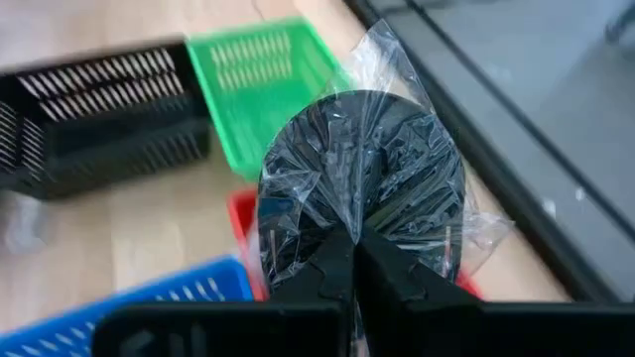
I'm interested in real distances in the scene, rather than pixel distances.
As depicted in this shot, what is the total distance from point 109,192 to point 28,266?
0.230ft

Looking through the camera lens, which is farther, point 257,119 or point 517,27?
point 517,27

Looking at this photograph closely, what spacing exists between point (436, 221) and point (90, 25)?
458mm

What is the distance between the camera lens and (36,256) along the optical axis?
227mm

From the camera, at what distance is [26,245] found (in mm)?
231

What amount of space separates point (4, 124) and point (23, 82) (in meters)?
0.037

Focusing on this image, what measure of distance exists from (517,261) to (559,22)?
2.616 m

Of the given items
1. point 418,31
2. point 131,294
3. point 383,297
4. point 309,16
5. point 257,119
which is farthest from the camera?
point 418,31

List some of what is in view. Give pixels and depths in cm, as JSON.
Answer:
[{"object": "green plastic basket", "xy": [264, 84], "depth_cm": 33.0}]

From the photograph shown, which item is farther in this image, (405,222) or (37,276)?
(37,276)

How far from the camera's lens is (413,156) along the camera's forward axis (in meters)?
0.107

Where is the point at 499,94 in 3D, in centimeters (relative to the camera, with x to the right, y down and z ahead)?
(96.0, -44.5, 169.2)

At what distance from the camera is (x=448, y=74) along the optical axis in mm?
1755

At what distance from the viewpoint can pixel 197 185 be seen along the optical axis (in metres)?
0.267

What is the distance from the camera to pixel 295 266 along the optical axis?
9.6cm

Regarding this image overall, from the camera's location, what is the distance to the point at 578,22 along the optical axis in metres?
2.134

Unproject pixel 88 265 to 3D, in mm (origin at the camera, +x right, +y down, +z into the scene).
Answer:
(-164, 62, 226)

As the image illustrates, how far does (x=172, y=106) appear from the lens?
0.310m
